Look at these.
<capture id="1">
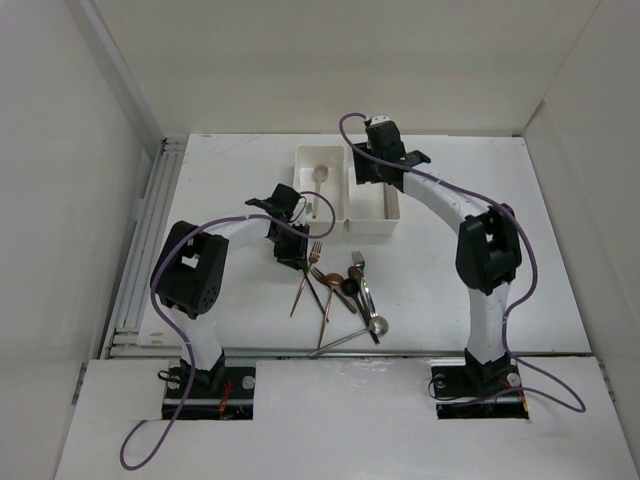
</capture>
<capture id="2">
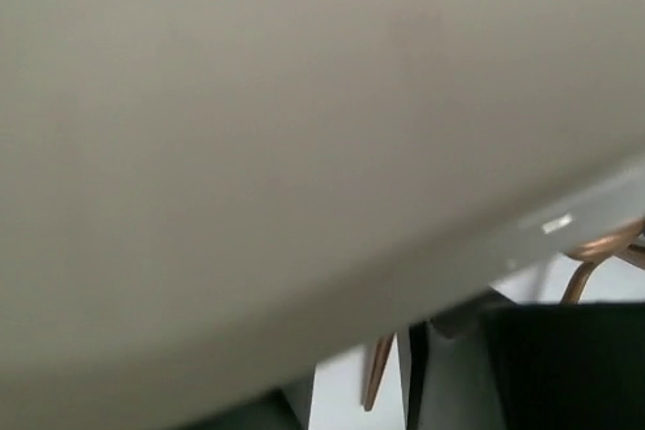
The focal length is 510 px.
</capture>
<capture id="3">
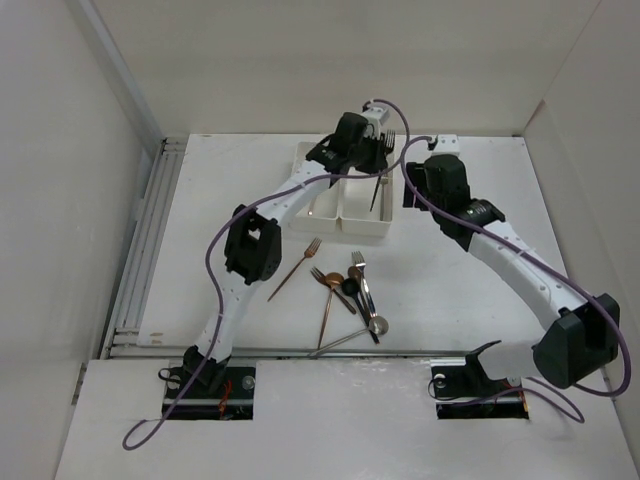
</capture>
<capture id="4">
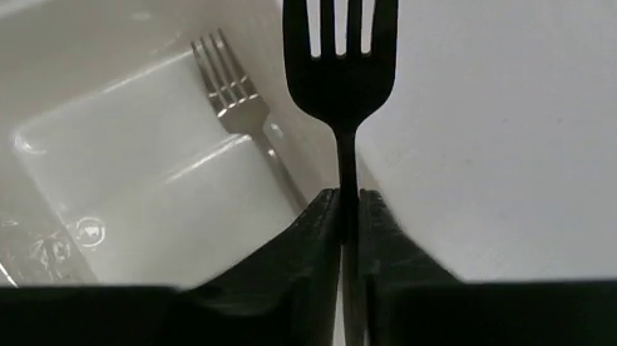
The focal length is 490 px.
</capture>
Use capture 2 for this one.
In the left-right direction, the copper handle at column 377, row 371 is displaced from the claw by 7mm right.
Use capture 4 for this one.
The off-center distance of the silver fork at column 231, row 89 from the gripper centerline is 69mm left.
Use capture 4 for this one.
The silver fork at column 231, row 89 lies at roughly 274mm from the camera.
